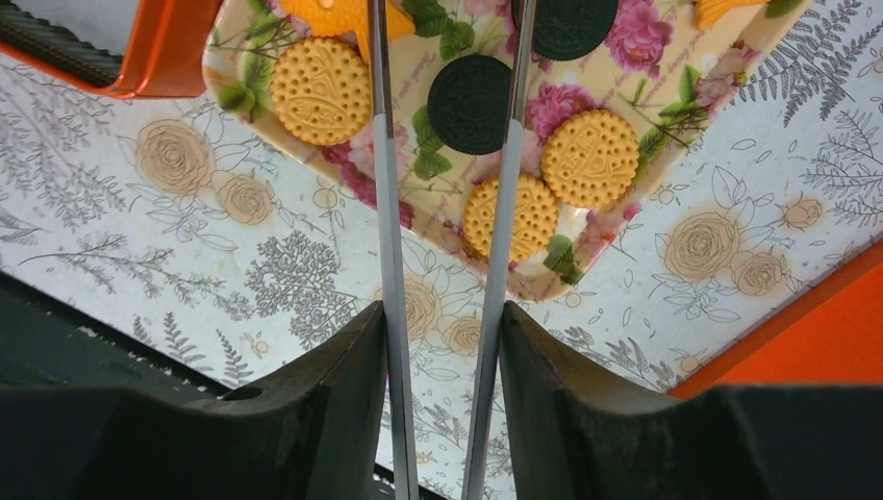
What would the camera-frame (x right, y down, z forward) coordinates of the black cookie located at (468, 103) be, in cm, if you shifted the origin to the gripper's fingertips? Answer: (1.1, -8.8, 5.9)
